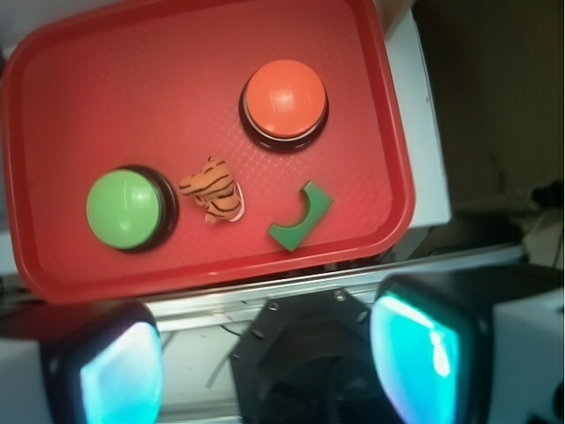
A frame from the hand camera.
**Set the gripper width for the orange button at (285,94): how wide is it?**
70 millimeters.

**Say how far the orange button at (285,94) is from the tiger at (214,189).**
103 millimeters.

**The tiger at (214,189) is how far from the camera?**
256 millimeters.

